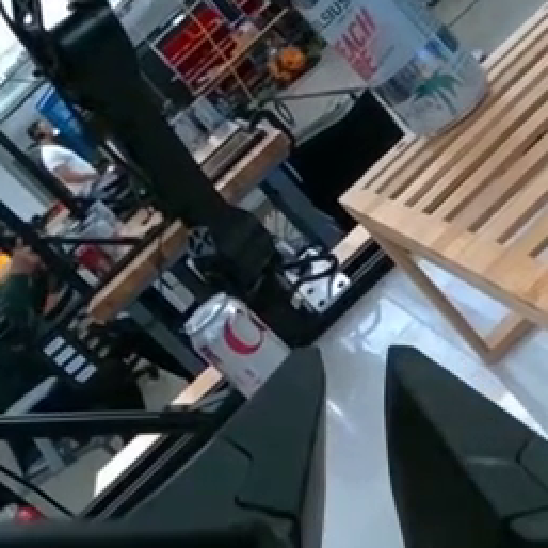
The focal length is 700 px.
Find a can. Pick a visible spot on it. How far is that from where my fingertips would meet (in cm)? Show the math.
Where the fingertips would meet: at (364, 381), depth ≈ 10.9 cm
Can: at (237, 342), depth ≈ 67.5 cm
Forward = object depth - fingertip depth = 67.5 - 10.9 = 56.6 cm
Right of the fingertips ≈ -6.8 cm
Down from the fingertips ≈ 5.8 cm
Straight-line distance = √(forward² + right² + down²) = √(56.6² + (-6.8)² + 5.8²) = 57.3 cm
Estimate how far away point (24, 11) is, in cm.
59.0
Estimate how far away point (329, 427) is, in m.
0.614
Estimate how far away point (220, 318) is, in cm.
67.3
